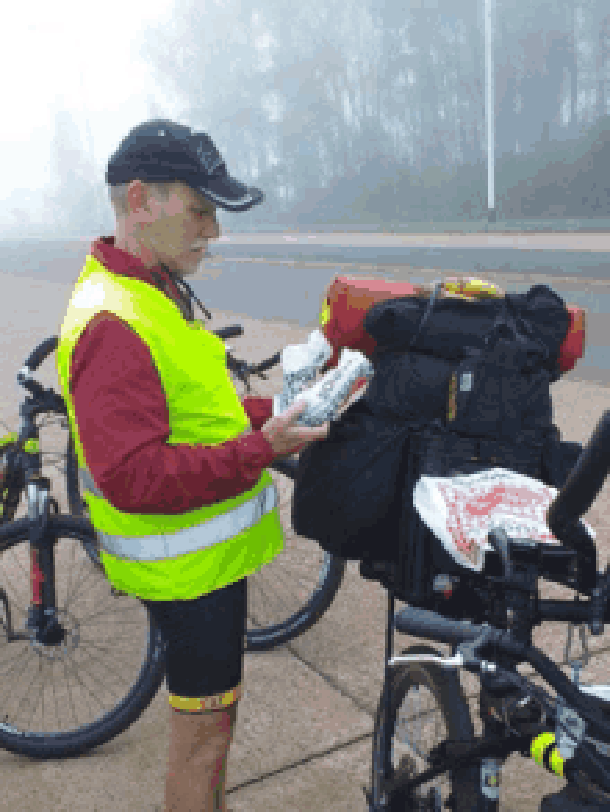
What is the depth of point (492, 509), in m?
1.756
